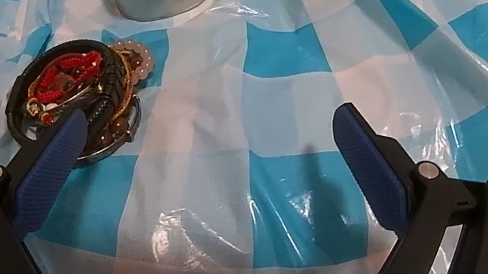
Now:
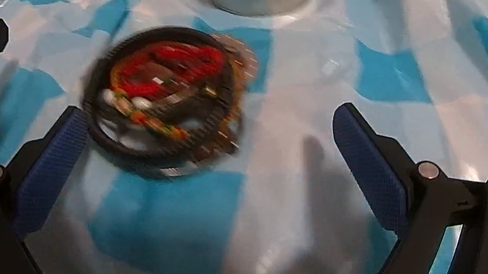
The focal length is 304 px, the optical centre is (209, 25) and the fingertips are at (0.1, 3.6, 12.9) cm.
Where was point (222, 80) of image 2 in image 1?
[107, 78]
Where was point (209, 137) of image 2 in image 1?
[105, 128]
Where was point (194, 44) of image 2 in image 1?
[85, 51]
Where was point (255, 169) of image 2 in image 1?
[146, 151]
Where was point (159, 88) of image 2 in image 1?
[61, 92]
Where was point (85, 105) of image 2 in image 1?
[8, 115]
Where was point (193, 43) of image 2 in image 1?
[85, 51]
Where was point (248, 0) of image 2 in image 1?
[150, 6]
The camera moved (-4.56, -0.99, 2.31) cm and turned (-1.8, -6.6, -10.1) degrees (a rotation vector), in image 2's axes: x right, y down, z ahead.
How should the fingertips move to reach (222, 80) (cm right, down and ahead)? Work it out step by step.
Same point in image 1: (107, 78)
Lens distortion: too large to triangulate
Depth by eye ≈ 13.5 cm
Right of the camera = (x - centre x) · depth / focal length = (222 - 209) · 13.5 / 304 = 0.6 cm
Down from the camera = (y - centre y) · depth / focal length = (80 - 25) · 13.5 / 304 = 2.4 cm
Offset = (right, down, depth) - fingertips = (0.6, 2.4, 13.5) - (0.1, 3.6, 12.9) = (0.5, -1.2, 0.6) cm
Between the fingers? maybe
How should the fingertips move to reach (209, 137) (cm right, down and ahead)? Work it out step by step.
Same point in image 1: (105, 128)
Lens distortion: too large to triangulate
Depth by eye ≈ 12.2 cm
Right of the camera ≈ 0.0 cm
Down from the camera ≈ 4.7 cm
Offset = (right, down, depth) - fingertips = (0.0, 4.7, 12.2) - (0.1, 3.6, 12.9) = (-0.1, 1.1, -0.7) cm
Between the fingers? yes
